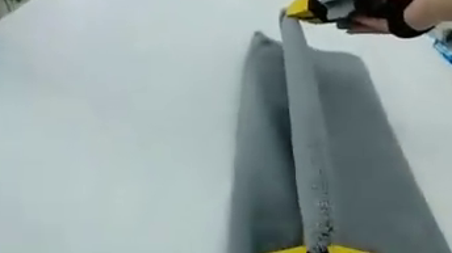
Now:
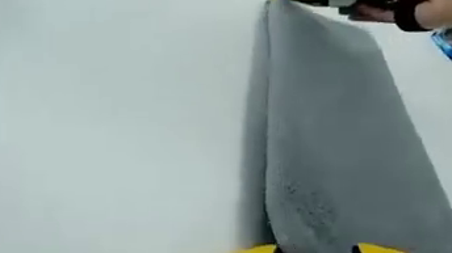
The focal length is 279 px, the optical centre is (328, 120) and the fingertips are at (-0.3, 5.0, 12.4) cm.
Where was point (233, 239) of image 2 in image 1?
[224, 252]
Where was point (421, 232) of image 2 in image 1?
[404, 242]
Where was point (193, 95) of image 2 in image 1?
[189, 131]
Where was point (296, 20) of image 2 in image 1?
[280, 54]
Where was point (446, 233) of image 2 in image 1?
[428, 244]
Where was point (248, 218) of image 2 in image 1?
[237, 233]
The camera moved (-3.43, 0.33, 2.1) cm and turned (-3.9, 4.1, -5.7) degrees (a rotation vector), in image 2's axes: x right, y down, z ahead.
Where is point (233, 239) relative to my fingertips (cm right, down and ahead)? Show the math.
Match in image 1: (224, 252)
Lens distortion: too large to triangulate
Estimated depth ≈ 13.2 cm
Right of the camera ≈ -5.0 cm
Down from the camera ≈ 6.3 cm
From the fingertips = (right, down, depth) - fingertips = (-5.0, 6.3, 13.2) - (-0.3, 5.0, 12.4) = (-4.7, 1.3, 0.8) cm
Is that point where the fingertips would close? maybe
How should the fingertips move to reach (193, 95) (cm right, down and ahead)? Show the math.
Match in image 1: (189, 131)
Lens distortion: too large to triangulate
Estimated depth ≈ 18.1 cm
Right of the camera ≈ -9.5 cm
Down from the camera ≈ -1.8 cm
From the fingertips = (right, down, depth) - fingertips = (-9.5, -1.8, 18.1) - (-0.3, 5.0, 12.4) = (-9.2, -6.8, 5.7) cm
Is that point where the fingertips would close? no
